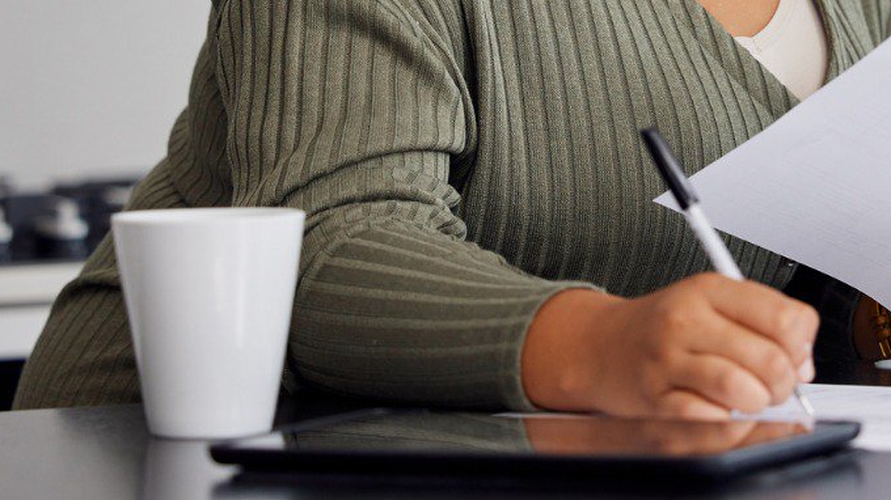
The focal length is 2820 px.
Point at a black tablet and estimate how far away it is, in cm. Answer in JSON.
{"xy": [533, 441], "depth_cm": 100.1}
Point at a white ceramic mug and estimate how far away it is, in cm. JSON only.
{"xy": [208, 314], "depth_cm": 108.6}
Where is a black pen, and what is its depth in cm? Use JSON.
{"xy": [699, 221], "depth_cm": 109.4}
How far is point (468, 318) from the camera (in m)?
1.154
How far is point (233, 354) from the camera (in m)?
1.099
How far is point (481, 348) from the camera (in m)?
1.137
